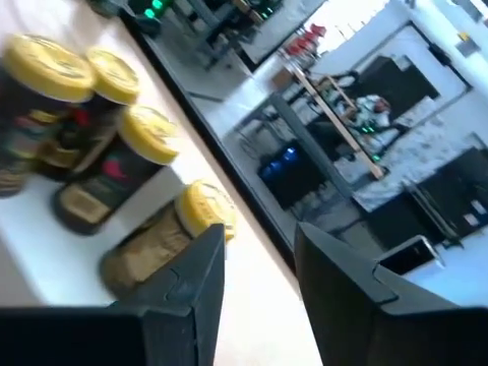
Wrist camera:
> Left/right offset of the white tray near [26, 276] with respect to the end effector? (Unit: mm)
It's 116 millimetres left.
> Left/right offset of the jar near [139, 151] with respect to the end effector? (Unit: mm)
It's 73 millimetres left.
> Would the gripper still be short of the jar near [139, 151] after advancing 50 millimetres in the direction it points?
Yes.
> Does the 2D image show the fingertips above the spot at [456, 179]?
No.
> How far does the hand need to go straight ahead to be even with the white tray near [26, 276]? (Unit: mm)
45 millimetres forward.
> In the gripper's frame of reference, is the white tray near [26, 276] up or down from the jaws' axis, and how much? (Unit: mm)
Target offset 48 millimetres down.
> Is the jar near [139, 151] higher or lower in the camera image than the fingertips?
In the camera image, the jar near [139, 151] appears higher than the fingertips.
